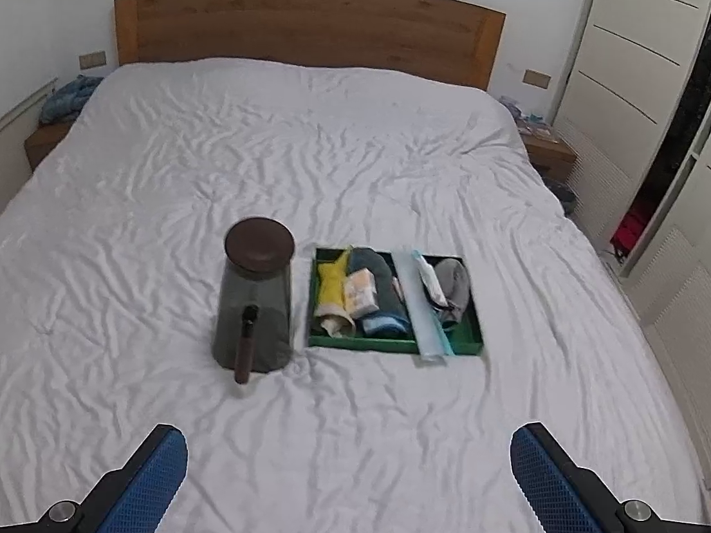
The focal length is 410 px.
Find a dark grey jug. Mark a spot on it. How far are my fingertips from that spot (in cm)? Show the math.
Where the fingertips would meet: pixel (351, 427), depth ≈ 12.9 cm
Dark grey jug: pixel (254, 297), depth ≈ 49.4 cm
Forward = object depth − fingertip depth = 49.4 − 12.9 = 36.5 cm
Right of the fingertips ≈ -11.5 cm
Down from the fingertips ≈ -5.6 cm
Total distance = √(forward² + right² + down²) = √(36.5² + (-11.5)² + (-5.6)²) = 38.7 cm
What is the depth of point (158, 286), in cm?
67.1
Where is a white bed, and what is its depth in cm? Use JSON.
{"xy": [277, 183], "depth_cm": 94.4}
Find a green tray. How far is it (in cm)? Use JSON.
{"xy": [465, 338], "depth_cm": 66.0}
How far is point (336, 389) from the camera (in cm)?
57.9
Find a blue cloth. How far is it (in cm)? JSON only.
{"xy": [69, 94], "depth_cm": 141.0}
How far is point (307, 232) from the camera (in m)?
0.821
